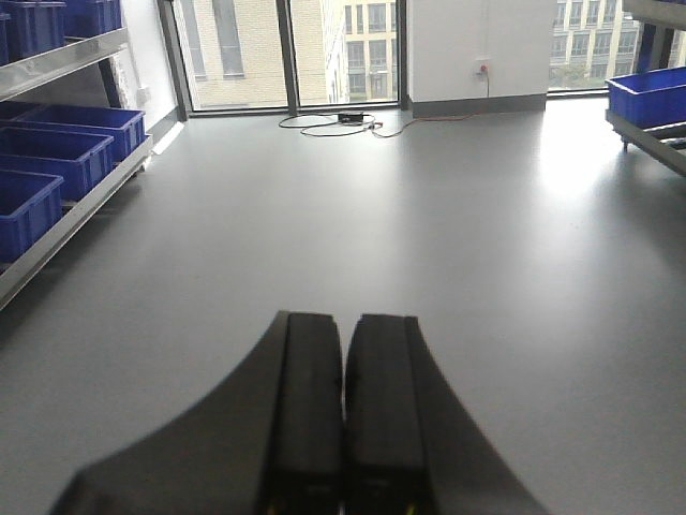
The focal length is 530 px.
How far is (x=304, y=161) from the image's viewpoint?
292.7 centimetres

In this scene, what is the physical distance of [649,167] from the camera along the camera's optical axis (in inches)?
98.10

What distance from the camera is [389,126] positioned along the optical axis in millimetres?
3414

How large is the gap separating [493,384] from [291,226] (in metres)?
1.13

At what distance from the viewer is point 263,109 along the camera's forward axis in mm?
3917

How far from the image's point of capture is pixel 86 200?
2.12 meters

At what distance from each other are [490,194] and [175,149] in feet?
6.43

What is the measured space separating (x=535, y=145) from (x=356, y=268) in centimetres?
155.0

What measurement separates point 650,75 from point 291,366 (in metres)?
2.91

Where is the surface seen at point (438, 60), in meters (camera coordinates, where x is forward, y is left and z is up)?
(3.386, -0.689, 1.097)

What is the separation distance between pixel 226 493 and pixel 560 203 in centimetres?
236.9

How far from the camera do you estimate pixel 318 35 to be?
3689 millimetres

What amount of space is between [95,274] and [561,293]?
5.345ft

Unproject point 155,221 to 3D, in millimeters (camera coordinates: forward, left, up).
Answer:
(2363, 780, 49)

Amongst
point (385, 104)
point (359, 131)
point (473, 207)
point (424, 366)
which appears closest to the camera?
point (424, 366)

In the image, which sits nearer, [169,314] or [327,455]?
[327,455]

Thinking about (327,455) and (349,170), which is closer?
(327,455)

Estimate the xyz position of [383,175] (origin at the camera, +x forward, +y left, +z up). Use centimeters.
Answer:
(265.5, -26.3, 28.8)

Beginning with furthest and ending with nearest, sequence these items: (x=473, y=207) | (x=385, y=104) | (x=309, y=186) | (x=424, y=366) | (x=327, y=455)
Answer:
(x=385, y=104)
(x=309, y=186)
(x=473, y=207)
(x=424, y=366)
(x=327, y=455)

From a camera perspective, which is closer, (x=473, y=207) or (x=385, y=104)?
(x=473, y=207)

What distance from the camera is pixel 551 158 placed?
8.798 ft

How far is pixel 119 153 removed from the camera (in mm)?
2463

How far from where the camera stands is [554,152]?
2.76 meters
